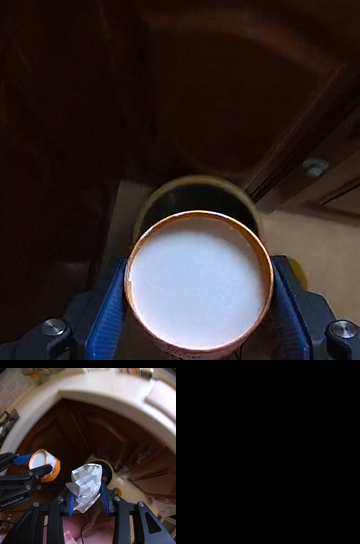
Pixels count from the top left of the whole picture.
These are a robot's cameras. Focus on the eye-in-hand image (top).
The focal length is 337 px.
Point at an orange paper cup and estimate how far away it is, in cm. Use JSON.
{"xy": [198, 283], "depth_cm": 10.7}
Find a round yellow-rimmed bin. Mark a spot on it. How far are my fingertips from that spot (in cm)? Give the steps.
Where the fingertips would meet: at (192, 268), depth ≈ 13.1 cm
Round yellow-rimmed bin: at (201, 196), depth ≈ 68.1 cm
Forward = object depth - fingertip depth = 68.1 - 13.1 = 55.0 cm
Right of the fingertips ≈ 1.7 cm
Down from the fingertips ≈ -0.4 cm
Distance = √(forward² + right² + down²) = √(55.0² + 1.7² + (-0.4)²) = 55.0 cm
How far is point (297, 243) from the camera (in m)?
0.82
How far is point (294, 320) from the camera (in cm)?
8.1
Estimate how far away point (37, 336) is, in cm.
7.1
